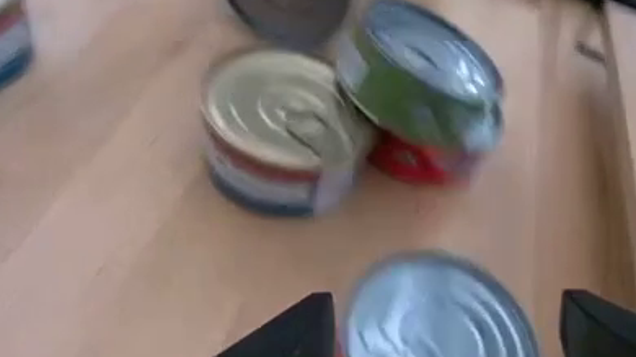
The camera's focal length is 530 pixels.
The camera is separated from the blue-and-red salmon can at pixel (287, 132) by 25.1 centimeters.
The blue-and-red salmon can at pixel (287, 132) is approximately 7.8 centimeters in width.
